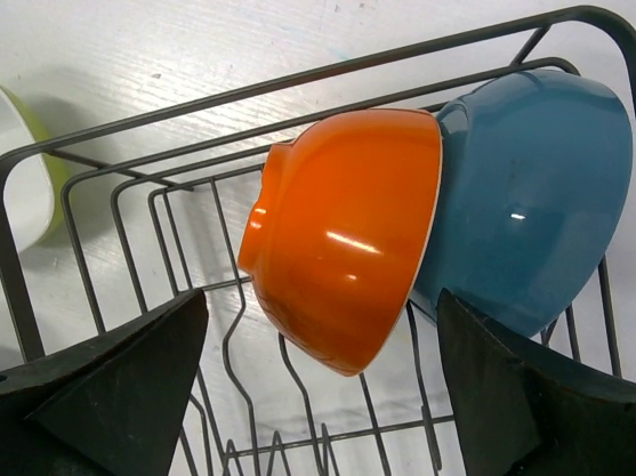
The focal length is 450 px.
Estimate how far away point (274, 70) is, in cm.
26.6
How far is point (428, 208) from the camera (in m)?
0.144
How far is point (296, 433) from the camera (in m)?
0.300
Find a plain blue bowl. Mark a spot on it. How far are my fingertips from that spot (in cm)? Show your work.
Where the fingertips would meet: at (319, 303), depth ≈ 14.9 cm
Plain blue bowl: at (538, 147), depth ≈ 14.1 cm
Ahead = object depth - fingertip depth = 14.1 - 14.9 = -0.8 cm
Right of the fingertips ≈ 6.9 cm
Down from the fingertips ≈ -5.0 cm
Distance = √(ahead² + right² + down²) = √((-0.8)² + 6.9² + (-5.0)²) = 8.6 cm
